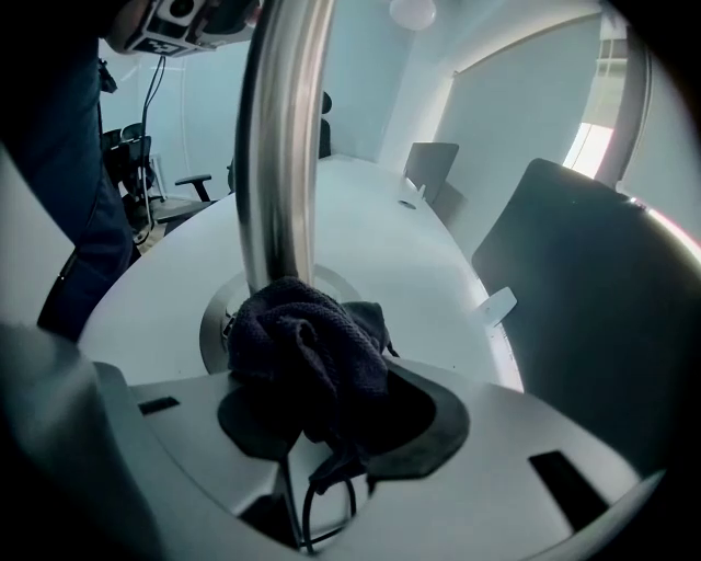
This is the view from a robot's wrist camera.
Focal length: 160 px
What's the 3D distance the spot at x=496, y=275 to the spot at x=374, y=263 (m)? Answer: 0.219 metres
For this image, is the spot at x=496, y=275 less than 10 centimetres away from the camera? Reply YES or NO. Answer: NO
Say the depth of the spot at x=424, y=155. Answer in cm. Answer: 72.7 centimetres
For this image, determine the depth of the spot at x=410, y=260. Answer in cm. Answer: 30.3 centimetres
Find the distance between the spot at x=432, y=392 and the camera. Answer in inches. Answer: 2.3 inches
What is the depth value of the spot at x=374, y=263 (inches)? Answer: 10.7 inches
